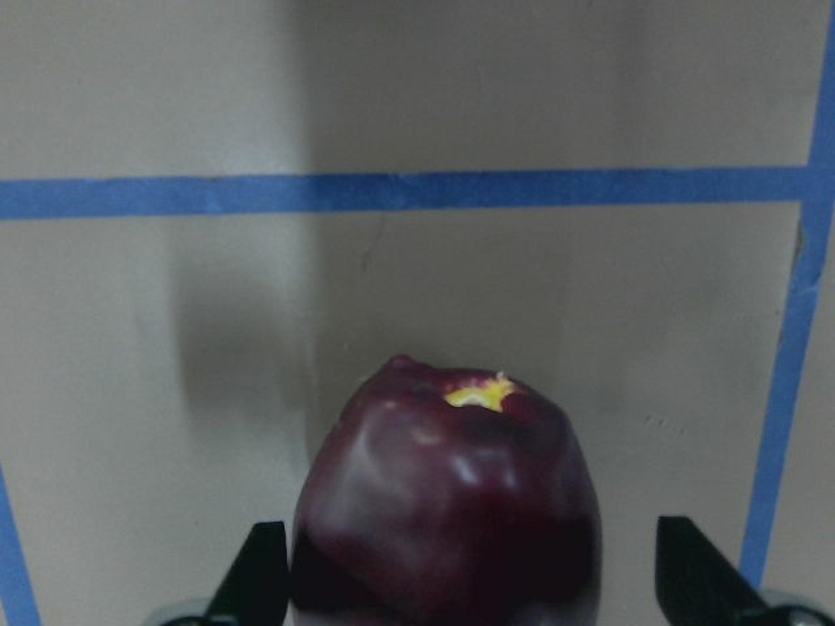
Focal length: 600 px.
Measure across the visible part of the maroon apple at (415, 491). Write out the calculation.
Real span ≈ 8.2 cm
Endpoints: (302, 491), (594, 491)
Apparent span = 594 - 302 = 292 px
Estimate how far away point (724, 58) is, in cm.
15.7
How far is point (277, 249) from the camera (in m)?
0.158
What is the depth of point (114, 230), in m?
0.152
